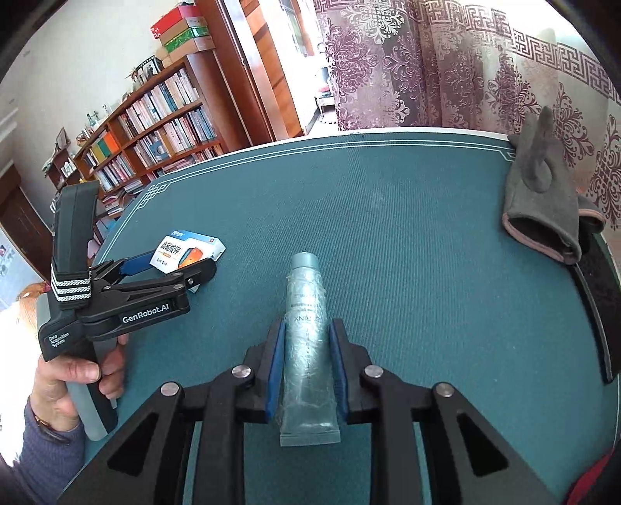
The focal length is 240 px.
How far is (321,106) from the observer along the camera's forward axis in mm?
2686

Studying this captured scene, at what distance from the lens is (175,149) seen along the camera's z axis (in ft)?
3.894

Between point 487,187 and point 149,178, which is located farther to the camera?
point 149,178

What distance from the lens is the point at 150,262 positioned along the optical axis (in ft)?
0.712

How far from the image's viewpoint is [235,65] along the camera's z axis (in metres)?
0.887

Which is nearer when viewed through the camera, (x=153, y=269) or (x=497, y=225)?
(x=497, y=225)

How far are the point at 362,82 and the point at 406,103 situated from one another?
0.245 ft

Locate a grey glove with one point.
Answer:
[543,202]

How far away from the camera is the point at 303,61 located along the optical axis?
2.249 metres

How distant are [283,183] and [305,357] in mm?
219

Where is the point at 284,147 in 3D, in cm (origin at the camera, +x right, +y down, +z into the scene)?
(-3.3, -18.0, 33.3)

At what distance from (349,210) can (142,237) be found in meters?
0.310

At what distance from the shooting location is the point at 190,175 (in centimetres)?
38.2

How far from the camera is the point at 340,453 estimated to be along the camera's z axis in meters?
0.105

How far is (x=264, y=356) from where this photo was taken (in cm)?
8.9

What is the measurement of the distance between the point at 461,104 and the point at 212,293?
437 mm

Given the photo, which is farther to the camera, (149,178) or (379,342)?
(149,178)

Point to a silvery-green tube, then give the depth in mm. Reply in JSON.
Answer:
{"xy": [306, 334], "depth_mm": 111}

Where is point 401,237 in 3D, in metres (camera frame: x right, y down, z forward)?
(0.077, -0.023, 0.182)

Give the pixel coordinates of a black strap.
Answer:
(597, 295)
